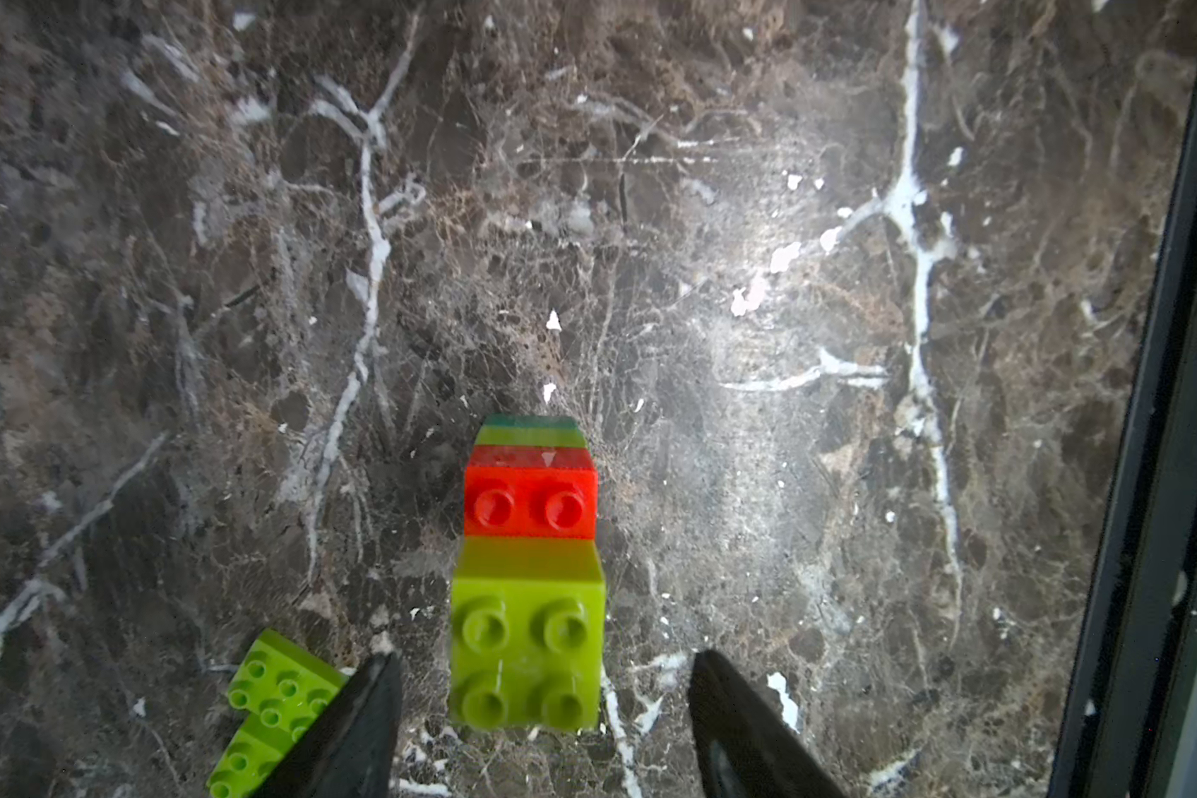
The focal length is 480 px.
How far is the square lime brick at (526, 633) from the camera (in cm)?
9.5
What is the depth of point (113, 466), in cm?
21.1
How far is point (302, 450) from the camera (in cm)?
21.1
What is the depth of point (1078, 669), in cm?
22.9
